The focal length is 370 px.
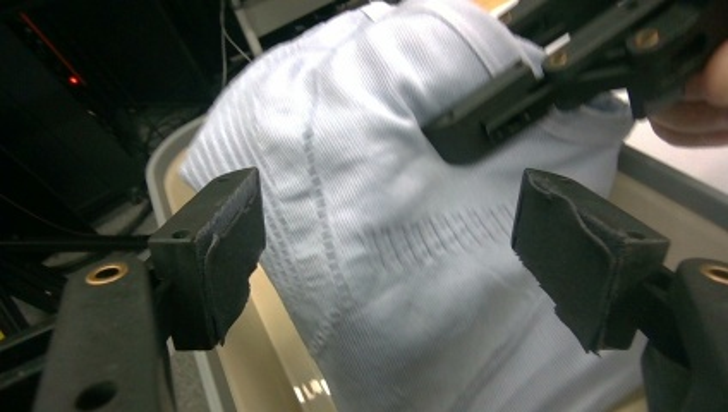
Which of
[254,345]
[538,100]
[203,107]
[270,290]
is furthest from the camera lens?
[203,107]

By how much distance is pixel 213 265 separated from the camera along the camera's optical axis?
7.3 cm

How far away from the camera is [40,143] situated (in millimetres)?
1079

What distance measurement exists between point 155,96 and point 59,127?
1.810 feet

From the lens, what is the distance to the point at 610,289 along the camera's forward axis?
0.226 ft

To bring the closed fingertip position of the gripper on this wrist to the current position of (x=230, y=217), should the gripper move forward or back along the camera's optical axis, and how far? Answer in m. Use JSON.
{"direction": "back", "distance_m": 0.030}

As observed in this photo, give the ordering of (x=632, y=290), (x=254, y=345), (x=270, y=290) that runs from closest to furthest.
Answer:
(x=632, y=290) < (x=254, y=345) < (x=270, y=290)

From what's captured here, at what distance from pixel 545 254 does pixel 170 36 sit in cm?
158.9

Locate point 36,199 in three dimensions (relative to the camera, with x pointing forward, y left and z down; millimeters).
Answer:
(1073, 950, -18)

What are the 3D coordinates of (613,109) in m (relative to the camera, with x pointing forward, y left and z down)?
(0.140, -0.094, -0.037)

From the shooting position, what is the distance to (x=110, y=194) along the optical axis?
130.8 cm

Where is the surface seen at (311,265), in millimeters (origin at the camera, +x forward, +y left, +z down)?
(135, 19, 21)

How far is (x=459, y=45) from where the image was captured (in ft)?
0.436

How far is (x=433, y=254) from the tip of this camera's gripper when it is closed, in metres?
0.037

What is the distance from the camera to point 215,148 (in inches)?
5.91

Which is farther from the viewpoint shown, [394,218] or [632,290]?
[394,218]

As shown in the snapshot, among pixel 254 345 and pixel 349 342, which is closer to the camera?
pixel 349 342

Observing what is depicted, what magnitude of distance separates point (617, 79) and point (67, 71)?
78.03 inches

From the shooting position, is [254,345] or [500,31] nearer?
[500,31]

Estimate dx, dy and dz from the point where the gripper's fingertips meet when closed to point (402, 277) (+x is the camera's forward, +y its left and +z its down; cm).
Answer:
(2.7, -0.4, 2.4)

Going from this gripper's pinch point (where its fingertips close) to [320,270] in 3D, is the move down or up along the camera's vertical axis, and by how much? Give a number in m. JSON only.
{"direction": "down", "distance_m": 0.021}

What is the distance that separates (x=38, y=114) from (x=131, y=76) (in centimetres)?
54.8

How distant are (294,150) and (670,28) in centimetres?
11.6

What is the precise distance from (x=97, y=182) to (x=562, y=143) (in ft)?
4.860

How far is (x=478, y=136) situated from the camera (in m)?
0.133

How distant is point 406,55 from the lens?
136 millimetres

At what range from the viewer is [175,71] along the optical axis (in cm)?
146.9
